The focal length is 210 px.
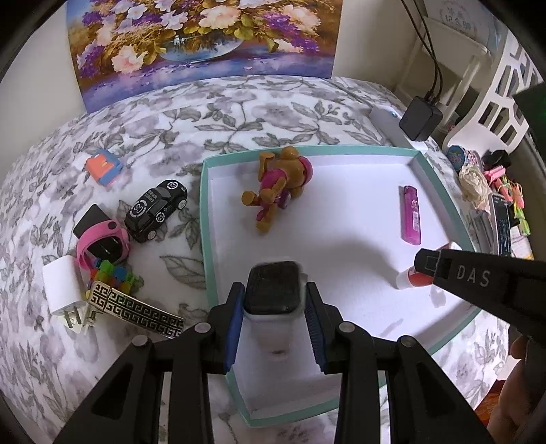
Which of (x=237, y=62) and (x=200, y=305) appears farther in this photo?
(x=237, y=62)

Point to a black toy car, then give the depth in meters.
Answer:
[155,208], 0.172 meters

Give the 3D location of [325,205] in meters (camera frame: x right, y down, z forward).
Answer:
(0.055, -0.030, 0.207)

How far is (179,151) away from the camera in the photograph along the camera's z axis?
0.759 ft

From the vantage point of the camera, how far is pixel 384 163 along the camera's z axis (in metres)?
0.25

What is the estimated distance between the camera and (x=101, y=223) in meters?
0.14

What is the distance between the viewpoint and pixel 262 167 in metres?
0.17

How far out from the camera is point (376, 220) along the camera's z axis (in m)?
0.20

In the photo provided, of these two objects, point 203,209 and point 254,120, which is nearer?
point 203,209

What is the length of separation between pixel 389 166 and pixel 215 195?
0.23 meters

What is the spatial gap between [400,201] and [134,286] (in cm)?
30.5

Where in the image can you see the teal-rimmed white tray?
[204, 239]

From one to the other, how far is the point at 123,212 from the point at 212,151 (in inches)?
5.06

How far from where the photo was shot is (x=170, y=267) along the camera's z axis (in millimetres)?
171

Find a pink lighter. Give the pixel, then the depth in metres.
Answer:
(411, 215), 0.201 metres

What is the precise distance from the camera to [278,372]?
0.14 m

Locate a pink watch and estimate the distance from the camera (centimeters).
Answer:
(102,242), 14.3 centimeters

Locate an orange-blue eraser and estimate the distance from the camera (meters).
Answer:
(102, 165), 0.196 meters

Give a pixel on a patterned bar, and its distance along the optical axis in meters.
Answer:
(136, 312), 0.124 meters

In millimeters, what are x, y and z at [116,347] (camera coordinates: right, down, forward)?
(-144, 104, 132)

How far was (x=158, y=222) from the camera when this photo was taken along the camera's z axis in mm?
180

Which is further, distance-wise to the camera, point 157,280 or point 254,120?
point 254,120

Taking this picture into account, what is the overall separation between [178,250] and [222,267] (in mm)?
46
